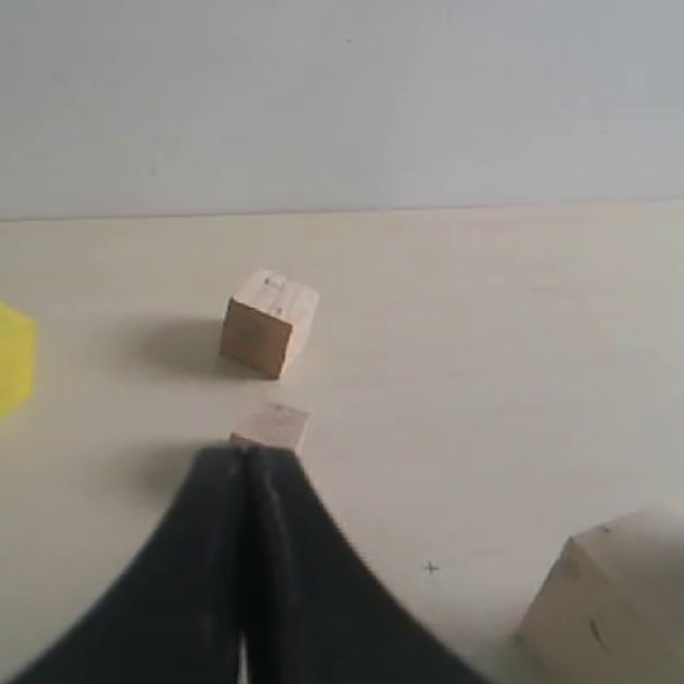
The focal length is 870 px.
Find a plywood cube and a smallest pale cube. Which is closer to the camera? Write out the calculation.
Plywood cube: at (649, 621), depth ~ 38.7 cm
Smallest pale cube: at (276, 425), depth ~ 50.4 cm
Depths: 38.7 < 50.4
Closer: plywood cube
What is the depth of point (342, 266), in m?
0.73
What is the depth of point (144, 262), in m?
0.69
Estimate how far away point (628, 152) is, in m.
0.88
